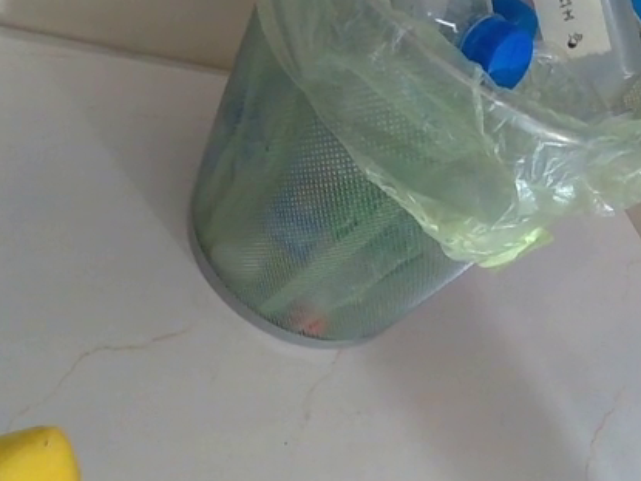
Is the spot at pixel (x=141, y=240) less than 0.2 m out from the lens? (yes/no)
No

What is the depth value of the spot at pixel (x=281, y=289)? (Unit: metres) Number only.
0.430

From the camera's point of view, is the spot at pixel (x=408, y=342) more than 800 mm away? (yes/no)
No

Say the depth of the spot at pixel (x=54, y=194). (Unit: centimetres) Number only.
46.9

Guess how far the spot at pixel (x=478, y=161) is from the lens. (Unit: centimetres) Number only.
27.3

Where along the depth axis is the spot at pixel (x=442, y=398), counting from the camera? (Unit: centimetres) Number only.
50.8

